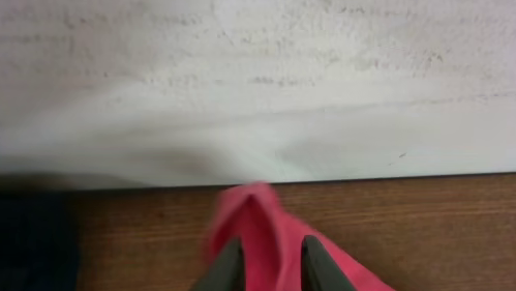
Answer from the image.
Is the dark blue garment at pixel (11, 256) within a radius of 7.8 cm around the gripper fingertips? no
